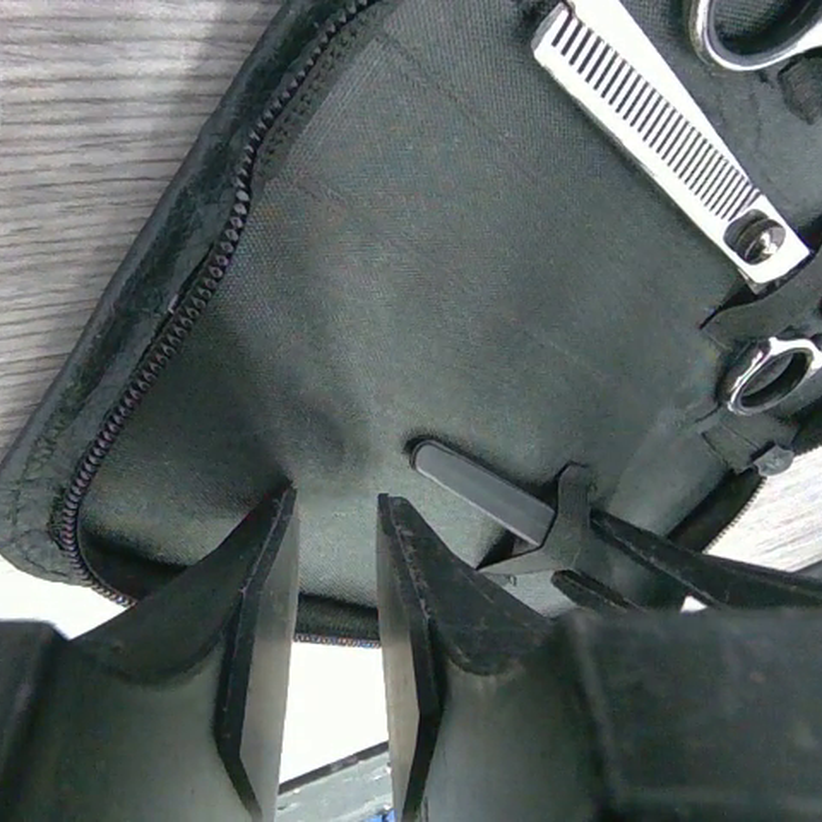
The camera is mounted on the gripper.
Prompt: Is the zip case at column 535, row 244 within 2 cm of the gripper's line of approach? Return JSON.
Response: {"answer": false}

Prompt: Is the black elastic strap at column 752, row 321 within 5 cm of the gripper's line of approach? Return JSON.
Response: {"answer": false}

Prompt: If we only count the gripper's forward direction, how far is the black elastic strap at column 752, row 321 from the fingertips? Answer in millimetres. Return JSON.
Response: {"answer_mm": 41}

